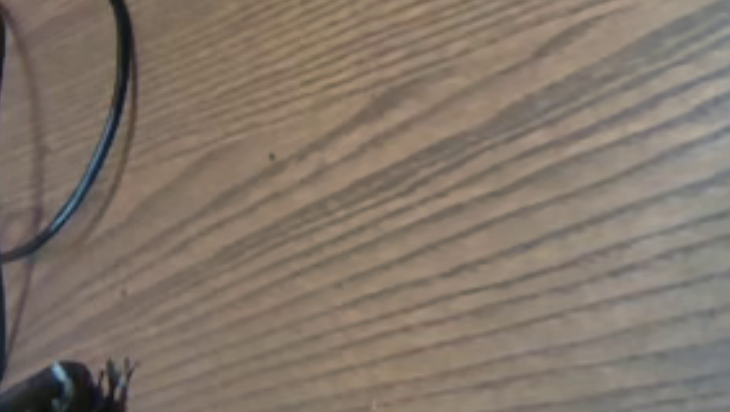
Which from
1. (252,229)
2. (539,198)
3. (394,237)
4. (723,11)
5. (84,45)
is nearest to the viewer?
(723,11)

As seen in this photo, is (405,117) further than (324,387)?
No

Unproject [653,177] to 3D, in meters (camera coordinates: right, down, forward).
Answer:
(0.083, -0.008, 0.233)

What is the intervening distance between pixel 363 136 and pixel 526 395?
10.8 cm

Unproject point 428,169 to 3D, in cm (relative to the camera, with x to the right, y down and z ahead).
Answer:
(2.2, -1.2, 29.0)

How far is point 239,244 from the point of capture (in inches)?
13.98

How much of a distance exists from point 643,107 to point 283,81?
0.152 meters

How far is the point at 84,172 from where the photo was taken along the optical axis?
0.417m

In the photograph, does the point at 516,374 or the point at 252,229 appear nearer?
the point at 516,374

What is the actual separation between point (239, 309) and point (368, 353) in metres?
0.069

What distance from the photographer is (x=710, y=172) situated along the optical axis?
22.1cm

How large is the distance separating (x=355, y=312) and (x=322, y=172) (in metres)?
0.053

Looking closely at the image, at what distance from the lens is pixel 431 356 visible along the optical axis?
291 mm

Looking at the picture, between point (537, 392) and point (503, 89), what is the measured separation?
0.314 ft

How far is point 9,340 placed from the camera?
0.472 meters

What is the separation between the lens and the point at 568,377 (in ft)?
0.838

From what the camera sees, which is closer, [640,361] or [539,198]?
[640,361]

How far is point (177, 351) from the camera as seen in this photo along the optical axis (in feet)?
1.252

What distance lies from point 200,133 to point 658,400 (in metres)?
0.220

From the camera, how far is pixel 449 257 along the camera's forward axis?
284 millimetres

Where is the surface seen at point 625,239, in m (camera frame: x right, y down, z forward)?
(0.076, 0.010, 0.241)

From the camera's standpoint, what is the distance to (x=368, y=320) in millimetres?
309

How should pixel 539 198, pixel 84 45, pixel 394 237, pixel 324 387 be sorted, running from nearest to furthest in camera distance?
pixel 539 198
pixel 394 237
pixel 324 387
pixel 84 45
